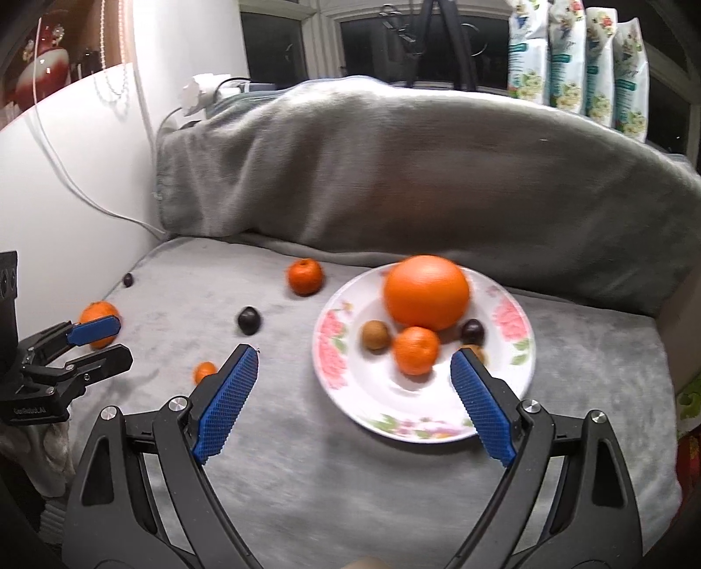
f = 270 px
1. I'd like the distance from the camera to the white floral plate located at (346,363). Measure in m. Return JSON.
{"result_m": 0.204}
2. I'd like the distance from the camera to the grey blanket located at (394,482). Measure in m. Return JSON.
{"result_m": 0.140}
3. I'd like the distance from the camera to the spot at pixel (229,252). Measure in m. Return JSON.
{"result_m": 0.378}
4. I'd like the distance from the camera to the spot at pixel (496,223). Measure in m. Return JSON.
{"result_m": 0.235}
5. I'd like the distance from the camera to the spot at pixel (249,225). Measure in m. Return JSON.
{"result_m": 0.370}
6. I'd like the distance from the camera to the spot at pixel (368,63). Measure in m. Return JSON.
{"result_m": 0.826}
